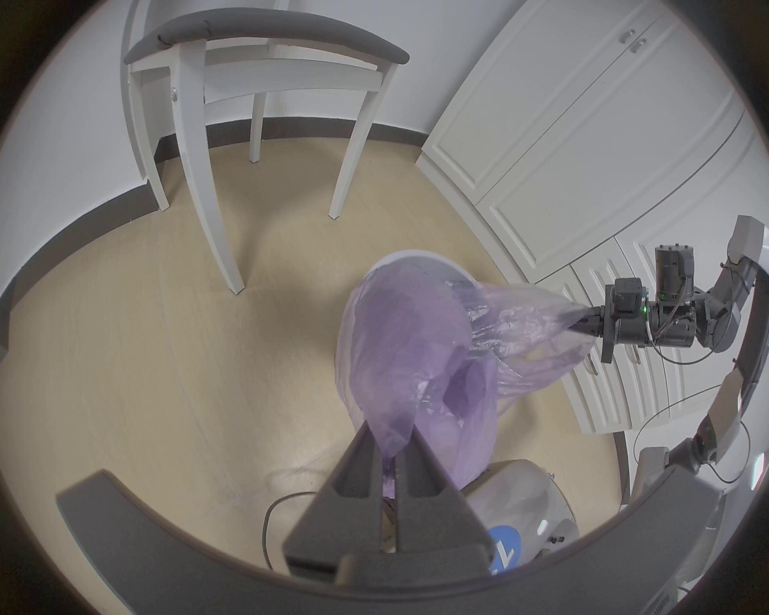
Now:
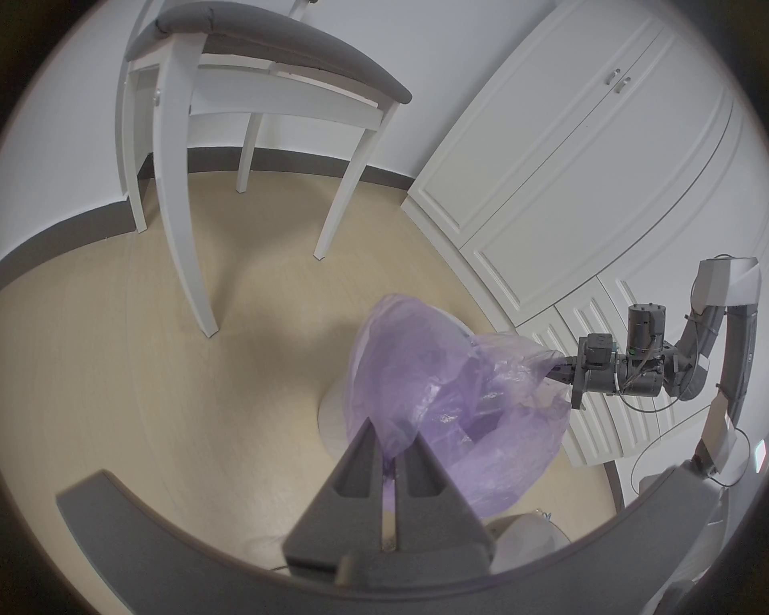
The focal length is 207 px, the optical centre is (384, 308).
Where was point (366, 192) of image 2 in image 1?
[378, 150]
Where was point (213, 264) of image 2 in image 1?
[235, 230]
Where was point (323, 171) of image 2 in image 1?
[332, 133]
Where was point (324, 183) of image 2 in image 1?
[334, 145]
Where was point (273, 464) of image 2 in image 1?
[295, 401]
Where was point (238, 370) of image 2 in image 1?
[264, 321]
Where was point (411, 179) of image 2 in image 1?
[425, 135]
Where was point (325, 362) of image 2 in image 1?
[341, 311]
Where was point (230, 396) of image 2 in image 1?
[257, 343]
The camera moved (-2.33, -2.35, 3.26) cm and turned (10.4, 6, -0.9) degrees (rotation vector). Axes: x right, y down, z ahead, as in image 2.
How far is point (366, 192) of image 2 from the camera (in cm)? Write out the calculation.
Same point in image 1: (378, 150)
Lens distortion: too large to triangulate
Depth ≈ 92.7 cm
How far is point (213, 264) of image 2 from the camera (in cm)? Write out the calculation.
Same point in image 1: (235, 230)
Lens distortion: too large to triangulate
Depth ≈ 38.3 cm
